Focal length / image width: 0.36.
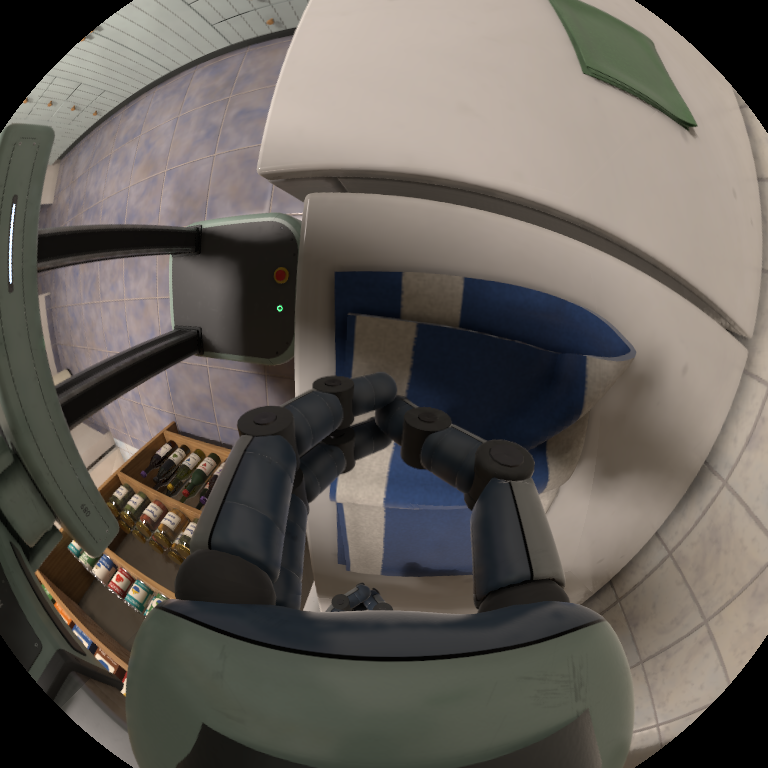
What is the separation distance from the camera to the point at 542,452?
0.595 ft

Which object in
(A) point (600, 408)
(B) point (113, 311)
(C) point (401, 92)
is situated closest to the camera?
(C) point (401, 92)

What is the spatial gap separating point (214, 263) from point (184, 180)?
0.672 m

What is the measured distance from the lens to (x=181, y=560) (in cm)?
75.2

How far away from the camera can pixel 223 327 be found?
0.787 metres

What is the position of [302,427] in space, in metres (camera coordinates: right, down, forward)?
(-0.025, 0.013, 0.081)

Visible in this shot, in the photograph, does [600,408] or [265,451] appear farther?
[600,408]

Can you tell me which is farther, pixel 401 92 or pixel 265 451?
pixel 401 92

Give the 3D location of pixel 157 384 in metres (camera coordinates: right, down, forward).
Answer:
(-1.297, 0.003, 1.211)

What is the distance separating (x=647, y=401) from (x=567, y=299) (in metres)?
0.140

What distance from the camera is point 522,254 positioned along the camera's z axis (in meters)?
0.141

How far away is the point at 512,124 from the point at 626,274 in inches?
5.11

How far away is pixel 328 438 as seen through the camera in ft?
0.360

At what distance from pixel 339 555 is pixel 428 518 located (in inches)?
4.72

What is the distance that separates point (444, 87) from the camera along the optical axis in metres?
0.098

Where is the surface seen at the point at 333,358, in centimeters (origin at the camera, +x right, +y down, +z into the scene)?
(-3.3, -1.7, 17.7)

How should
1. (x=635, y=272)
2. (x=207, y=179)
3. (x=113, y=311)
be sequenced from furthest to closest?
(x=113, y=311) > (x=207, y=179) > (x=635, y=272)

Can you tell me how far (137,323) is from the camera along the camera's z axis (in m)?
1.073

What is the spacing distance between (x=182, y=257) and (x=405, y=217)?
3.123 ft

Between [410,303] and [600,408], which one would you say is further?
[600,408]

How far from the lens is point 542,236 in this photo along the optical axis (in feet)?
0.442

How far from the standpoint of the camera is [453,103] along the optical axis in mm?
104

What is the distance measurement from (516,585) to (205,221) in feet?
3.374
